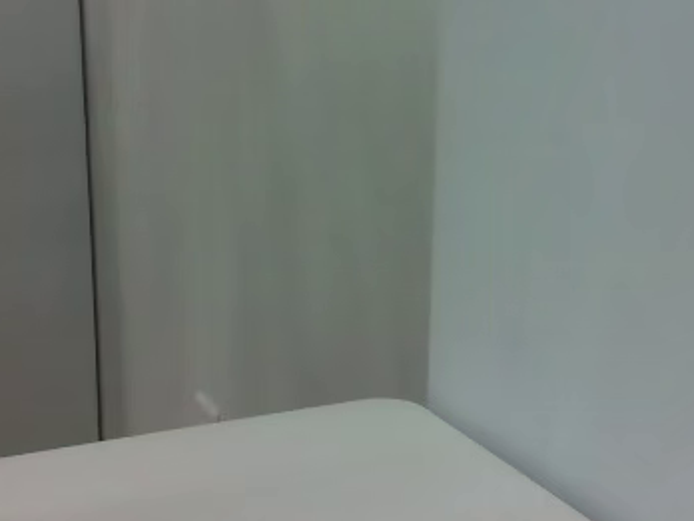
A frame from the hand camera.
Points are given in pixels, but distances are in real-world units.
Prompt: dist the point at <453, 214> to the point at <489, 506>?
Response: ~0.189 meters

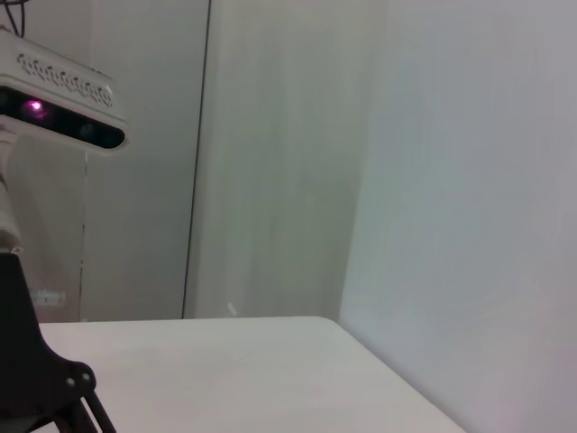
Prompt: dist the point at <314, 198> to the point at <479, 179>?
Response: ~0.539 meters

